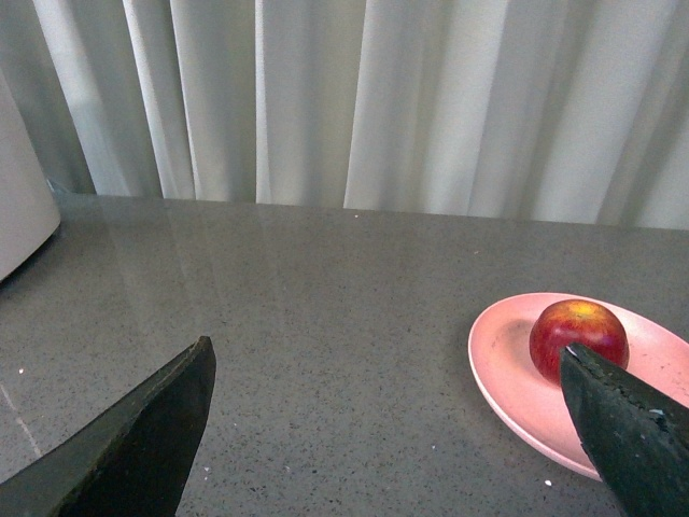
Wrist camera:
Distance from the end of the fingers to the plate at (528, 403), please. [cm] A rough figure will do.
approximately 33 centimetres
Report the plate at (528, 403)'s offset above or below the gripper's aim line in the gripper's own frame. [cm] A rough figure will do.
down 23 centimetres
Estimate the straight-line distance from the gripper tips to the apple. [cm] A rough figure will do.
approximately 33 centimetres
